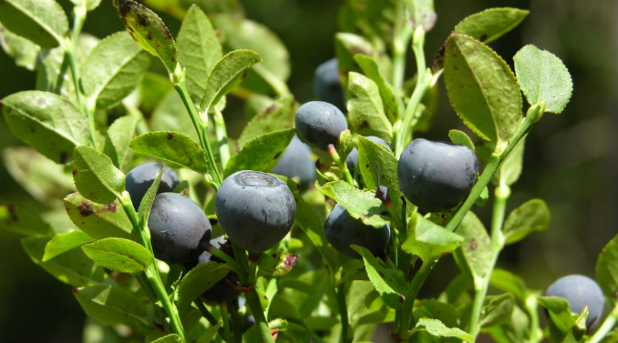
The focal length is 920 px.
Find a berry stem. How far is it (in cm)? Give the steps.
Location: (494, 254)
Opposite edges: (472, 336), (501, 174)
Span in pixels = √((501 - 472)² + (336 - 174)²) = 165 px
True span ≈ 2.1 cm
Distance = focal length × true span / span in pixels = 920 × 2.1 / 165 = 11.7 cm
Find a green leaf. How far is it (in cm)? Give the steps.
Location: (481, 88)
Opposite edges: (452, 33), (507, 139)
Span in pixels = √((507 - 452)² + (139 - 33)²) = 119 px
True span ≈ 1.2 cm
Distance = focal length × true span / span in pixels = 920 × 1.2 / 119 = 9.3 cm
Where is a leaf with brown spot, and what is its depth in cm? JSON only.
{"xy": [172, 149], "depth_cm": 9.4}
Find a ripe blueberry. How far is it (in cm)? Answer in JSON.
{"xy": [255, 209], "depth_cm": 8.9}
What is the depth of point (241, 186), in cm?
8.9
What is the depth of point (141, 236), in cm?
9.3
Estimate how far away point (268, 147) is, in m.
0.098
